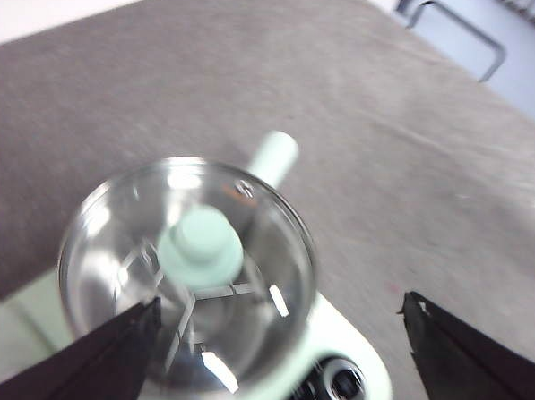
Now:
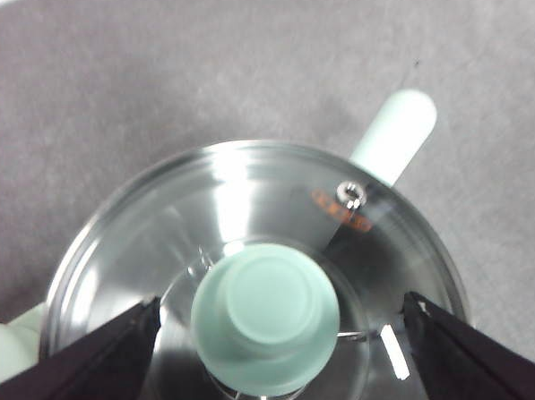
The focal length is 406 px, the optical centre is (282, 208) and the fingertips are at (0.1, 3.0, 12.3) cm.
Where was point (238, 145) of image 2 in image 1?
[176, 162]
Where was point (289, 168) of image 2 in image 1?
[209, 176]
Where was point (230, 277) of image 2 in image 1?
[183, 222]
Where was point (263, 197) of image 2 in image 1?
[193, 192]
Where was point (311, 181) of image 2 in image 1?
[223, 183]
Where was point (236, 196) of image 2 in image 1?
[176, 191]
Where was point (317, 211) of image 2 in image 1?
[227, 200]
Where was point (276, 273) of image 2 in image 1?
[208, 218]
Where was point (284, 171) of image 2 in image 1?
[207, 175]
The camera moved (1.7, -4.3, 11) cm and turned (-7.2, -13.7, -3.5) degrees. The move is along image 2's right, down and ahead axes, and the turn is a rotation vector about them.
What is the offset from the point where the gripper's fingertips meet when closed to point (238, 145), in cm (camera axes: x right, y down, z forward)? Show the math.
Match in image 1: (176, 162)
Lens distortion: small
Without the rotation = (176, 162) rotated by (7.2, 13.7, 3.5) degrees = (279, 108)
Shift in x = 279 - 238 = 41 px
Pixels from centre = 279 - 282 = -3 px
Depth = (focal length · move right - pixels from centre · move ahead) / shift = (406 · 1.7 - (-3) · 11) / 41 = (690.2 - (-33)) / 41 = 723.2 / 41 = 17.6 cm
Right of the camera = (x - centre x) · depth / focal length = (238 - 282) · 17.6 / 406 = -1.9 cm
Down from the camera = (y - centre y) · depth / focal length = (145 - 208) · 17.6 / 406 = -2.7 cm
From the fingertips = (right, down, depth) - fingertips = (-1.9, -2.7, 17.6) - (0.1, 3.0, 12.3) = (-2.0, -5.7, 5.3) cm
Is that point where the fingertips would close? no
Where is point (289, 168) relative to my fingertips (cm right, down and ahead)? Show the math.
Match in image 1: (209, 176)
Lens distortion: small
Without the rotation = (209, 176) rotated by (7.2, 13.7, 3.5) degrees = (310, 123)
Shift in y = 123 - 168 = -45 px
Pixels from centre = 123 - 208 = -85 px
Depth = (focal length · move down - pixels from centre · move ahead) / shift = (406 · (-4.3) - (-85) · 11) / (-45) = (-1745.8 - (-935)) / (-45) = -810.8 / (-45) = 18.0 cm
Right of the camera = (x - centre x) · depth / focal length = (289 - 282) · 18.0 / 406 = 0.3 cm
Down from the camera = (y - centre y) · depth / focal length = (168 - 208) · 18.0 / 406 = -1.8 cm
From the fingertips = (right, down, depth) - fingertips = (0.3, -1.8, 18.0) - (0.1, 3.0, 12.3) = (0.2, -4.8, 5.7) cm
Is that point where the fingertips would close? no
